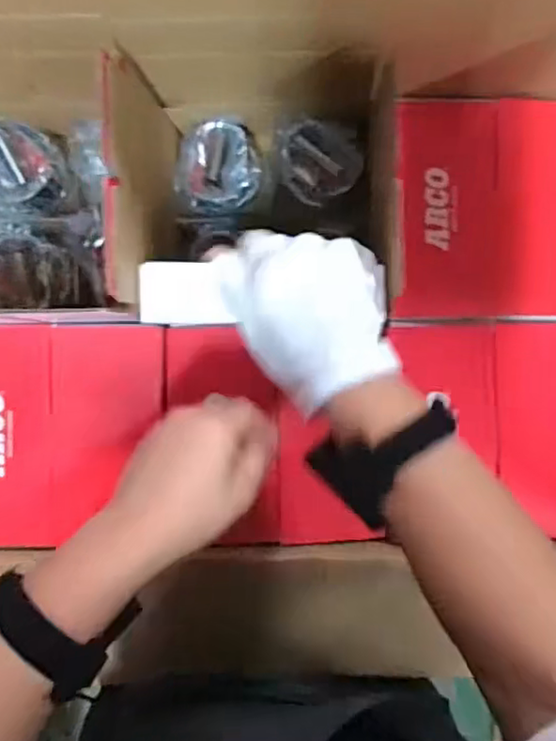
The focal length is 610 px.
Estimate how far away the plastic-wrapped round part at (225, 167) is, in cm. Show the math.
Opposite edges: (220, 118), (220, 216)
True size ≈ 8.7 cm
Size in the image = 216 − 118 = 98 px
Depth = focal length × true size / size in the image = 610 × 8.7 / 98 = 54.2 cm
